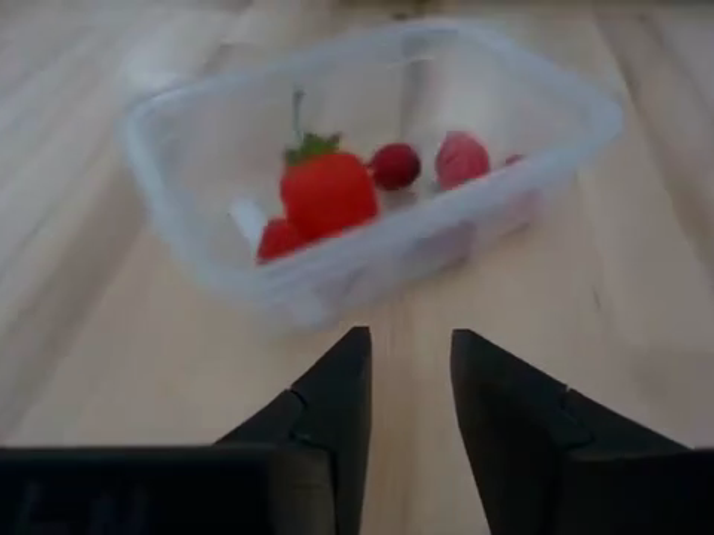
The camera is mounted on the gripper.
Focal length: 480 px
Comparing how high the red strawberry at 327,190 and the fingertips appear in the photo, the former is higher.
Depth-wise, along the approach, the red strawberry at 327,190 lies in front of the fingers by 0.09 m.
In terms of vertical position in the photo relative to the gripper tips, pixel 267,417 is further down.
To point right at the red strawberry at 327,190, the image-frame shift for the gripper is up.
